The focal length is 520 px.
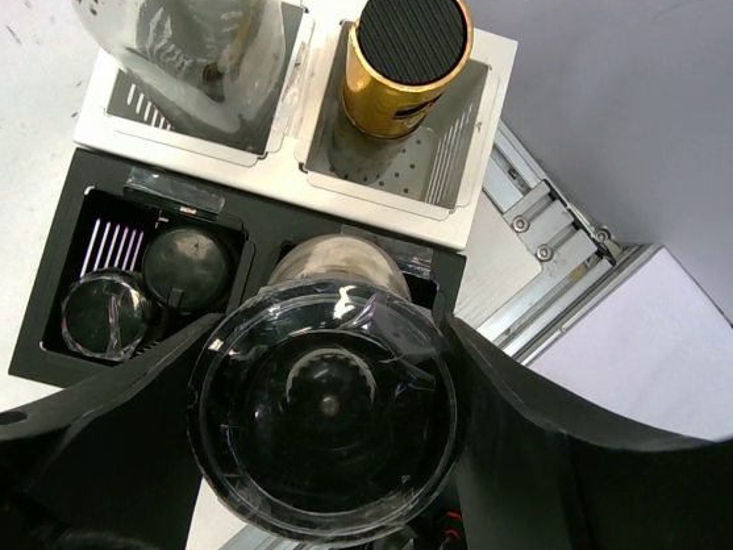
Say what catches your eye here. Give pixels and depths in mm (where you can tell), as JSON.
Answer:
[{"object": "clear glass bottle", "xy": [178, 15]}, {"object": "white tray", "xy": [382, 192]}, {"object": "black cap", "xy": [408, 54], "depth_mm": 175}, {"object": "shaker", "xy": [325, 475], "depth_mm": 113}, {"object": "metal edge rail", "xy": [540, 212], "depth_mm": 403}]

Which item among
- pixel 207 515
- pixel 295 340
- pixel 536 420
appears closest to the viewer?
pixel 536 420

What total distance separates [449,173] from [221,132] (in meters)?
0.12

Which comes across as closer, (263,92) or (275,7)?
(275,7)

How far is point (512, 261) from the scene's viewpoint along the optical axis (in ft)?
1.26

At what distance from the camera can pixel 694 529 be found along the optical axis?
46mm

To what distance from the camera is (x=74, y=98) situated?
1.152 feet

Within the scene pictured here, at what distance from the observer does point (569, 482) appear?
0.207ft

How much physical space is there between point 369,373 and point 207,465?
4.1 cm

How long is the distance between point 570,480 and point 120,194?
0.728 ft

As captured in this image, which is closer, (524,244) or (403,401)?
(403,401)

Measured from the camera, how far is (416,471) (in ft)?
0.37

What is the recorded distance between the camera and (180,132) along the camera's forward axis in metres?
0.25

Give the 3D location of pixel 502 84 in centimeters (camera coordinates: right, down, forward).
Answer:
(6.6, -9.2, 24.9)

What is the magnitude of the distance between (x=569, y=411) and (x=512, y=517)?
0.066 ft

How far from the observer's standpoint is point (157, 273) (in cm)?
22.9

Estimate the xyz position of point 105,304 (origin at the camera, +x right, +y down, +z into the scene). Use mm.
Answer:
(-117, 13, 227)

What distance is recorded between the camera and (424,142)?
0.35 meters
